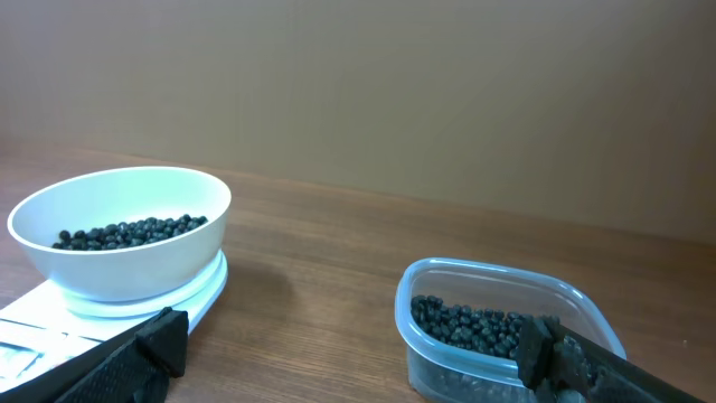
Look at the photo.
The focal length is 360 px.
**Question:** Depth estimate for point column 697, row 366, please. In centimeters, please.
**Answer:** 34.3 cm.

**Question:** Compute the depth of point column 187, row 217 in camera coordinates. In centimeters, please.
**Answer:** 38.8 cm.

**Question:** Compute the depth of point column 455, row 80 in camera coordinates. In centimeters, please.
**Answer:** 53.6 cm.

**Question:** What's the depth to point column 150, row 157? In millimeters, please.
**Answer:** 685 mm.

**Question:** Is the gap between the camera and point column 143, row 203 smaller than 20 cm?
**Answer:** No.

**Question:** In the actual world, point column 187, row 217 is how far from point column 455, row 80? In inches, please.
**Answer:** 16.2 in.

